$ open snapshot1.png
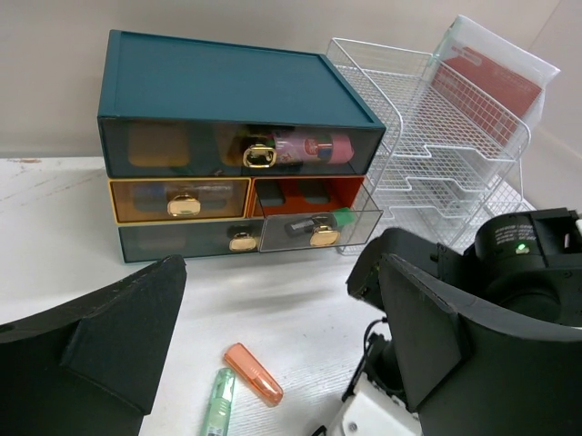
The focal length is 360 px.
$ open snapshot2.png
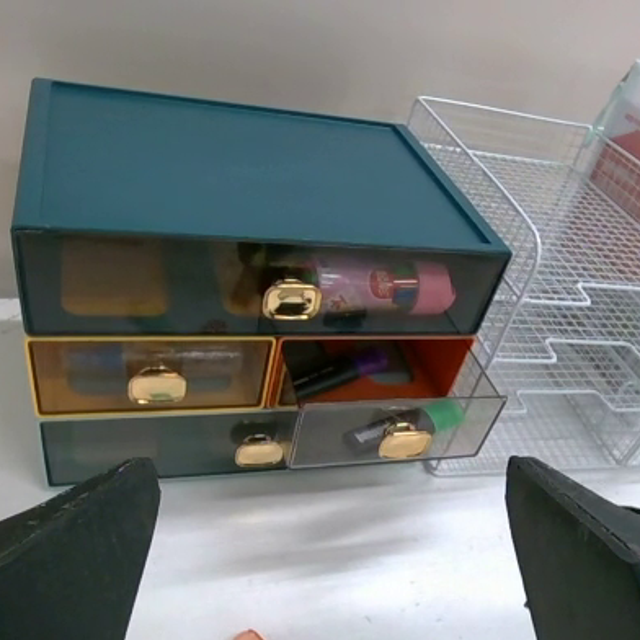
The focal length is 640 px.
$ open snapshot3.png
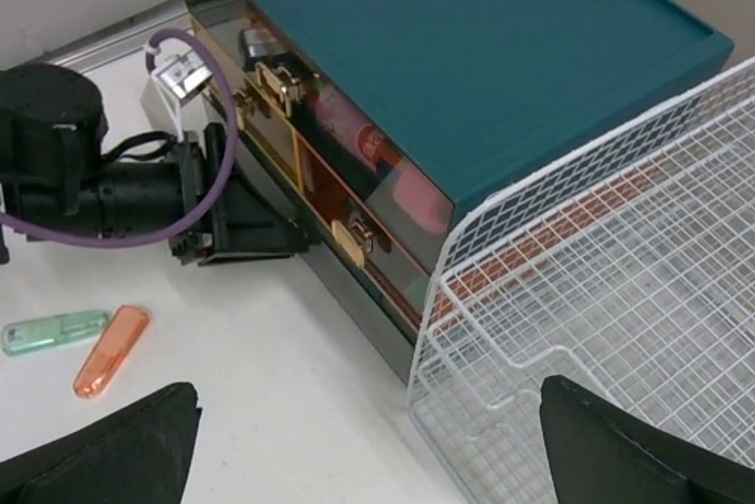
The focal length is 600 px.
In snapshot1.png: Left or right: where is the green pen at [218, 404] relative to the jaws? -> left
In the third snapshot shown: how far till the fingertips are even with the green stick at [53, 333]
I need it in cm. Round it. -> approx. 22 cm
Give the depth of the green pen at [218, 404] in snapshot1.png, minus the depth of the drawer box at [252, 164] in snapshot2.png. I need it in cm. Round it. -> -10 cm
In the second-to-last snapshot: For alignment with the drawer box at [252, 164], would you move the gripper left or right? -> left
